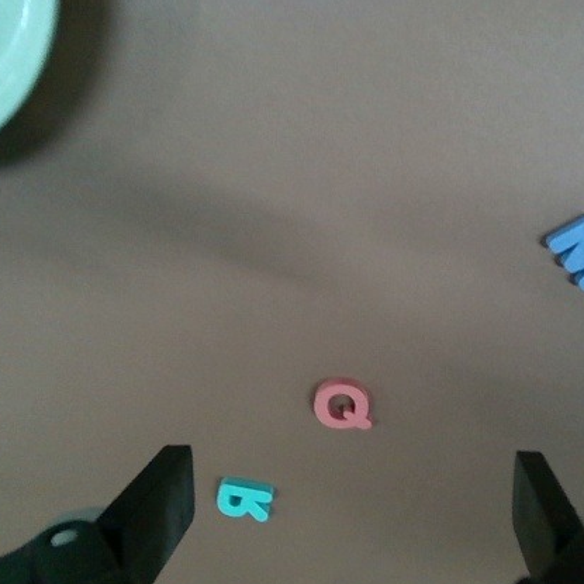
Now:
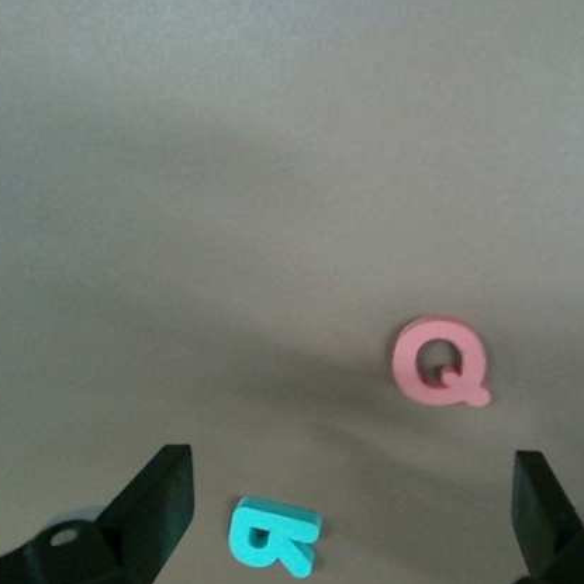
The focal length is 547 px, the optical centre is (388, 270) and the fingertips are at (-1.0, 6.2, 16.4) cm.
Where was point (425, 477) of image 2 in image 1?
[335, 465]
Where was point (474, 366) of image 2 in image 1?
[362, 409]
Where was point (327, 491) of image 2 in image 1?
[276, 473]
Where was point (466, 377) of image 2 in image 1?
[357, 415]
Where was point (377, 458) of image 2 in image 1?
[306, 454]
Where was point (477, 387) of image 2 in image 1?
[364, 420]
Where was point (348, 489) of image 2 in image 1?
[289, 471]
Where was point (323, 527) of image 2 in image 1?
[275, 493]
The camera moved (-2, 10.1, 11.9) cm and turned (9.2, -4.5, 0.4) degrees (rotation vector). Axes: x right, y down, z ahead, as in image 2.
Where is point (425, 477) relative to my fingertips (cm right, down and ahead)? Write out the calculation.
Match in image 1: (335, 465)
Lens distortion: small
Corrected for the turn = (335, 465) rotated by (-9.2, 4.5, -0.4) degrees = (378, 570)
Shift in y = 570 - 477 = 93 px
Pixels from centre = 570 - 270 = 300 px
Depth = (focal length * move down - pixels from centre * move ahead) / shift = (547 * 10.1 - 300 * 11.9) / 93 = (5524.7 - 3570) / 93 = 1954.7 / 93 = 21.0 cm
Right of the camera = (x - centre x) * depth / focal length = (425 - 388) * 21.0 / 547 = 1.4 cm
Down from the camera = (y - centre y) * depth / focal length = (477 - 270) * 21.0 / 547 = 7.9 cm
From the fingertips = (right, down, depth) - fingertips = (1.4, 7.9, 21.0) - (-1.0, 6.2, 16.4) = (2.4, 1.7, 4.6) cm
Between the fingers? no
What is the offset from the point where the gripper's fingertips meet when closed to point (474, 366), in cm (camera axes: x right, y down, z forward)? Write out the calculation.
Match in image 1: (362, 409)
Lens distortion: small
Corrected for the turn = (362, 409) rotated by (-9.2, 4.5, -0.4) degrees = (406, 507)
Shift in y = 507 - 366 = 141 px
Pixels from centre = 507 - 270 = 237 px
Depth = (focal length * move down - pixels from centre * move ahead) / shift = (547 * 10.1 - 237 * 11.9) / 141 = (5524.7 - 2820.3) / 141 = 2704.4 / 141 = 19.2 cm
Right of the camera = (x - centre x) * depth / focal length = (474 - 388) * 19.2 / 547 = 3.0 cm
Down from the camera = (y - centre y) * depth / focal length = (366 - 270) * 19.2 / 547 = 3.4 cm
From the fingertips = (right, down, depth) - fingertips = (3.0, 3.4, 19.2) - (-1.0, 6.2, 16.4) = (4.0, -2.8, 2.8) cm
Between the fingers? no
